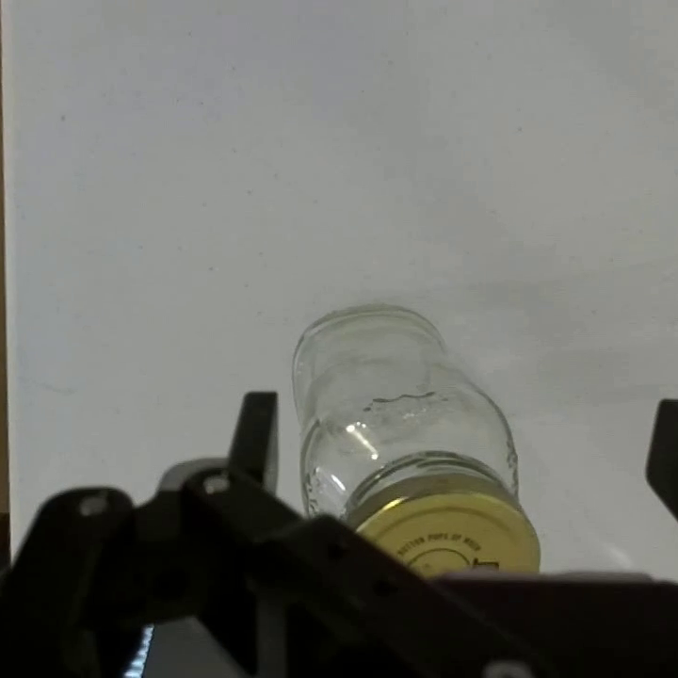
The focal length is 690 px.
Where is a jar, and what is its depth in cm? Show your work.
Position in the image: (407, 445)
Opposite edges: (301, 451), (510, 433)
Size in the image = sqrt((510 - 301)^2 + (451 - 433)^2) = 210 px
Actual size: about 7.7 cm
Distance from the camera = focal length * actual size / size in the image = 690 * 7.7 / 210 = 25.3 cm
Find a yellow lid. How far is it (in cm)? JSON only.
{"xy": [444, 521], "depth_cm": 21.1}
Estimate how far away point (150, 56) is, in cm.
32.3
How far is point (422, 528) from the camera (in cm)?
21.1
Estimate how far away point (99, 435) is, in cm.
38.1
